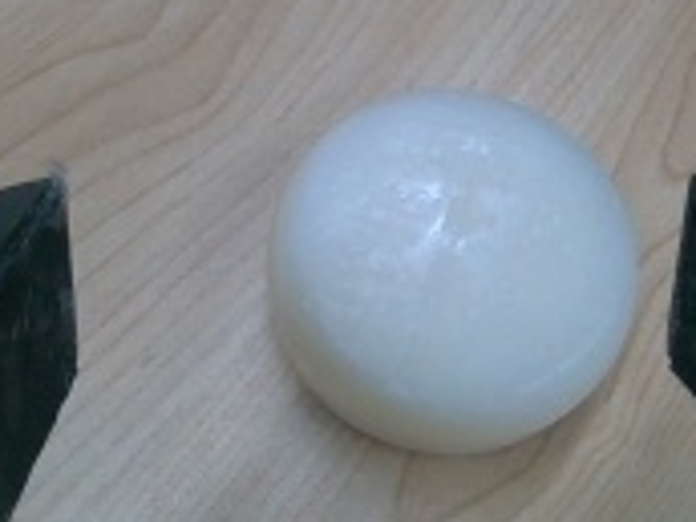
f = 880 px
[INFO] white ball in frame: Yes
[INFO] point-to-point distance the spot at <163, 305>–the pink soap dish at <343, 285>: Not found
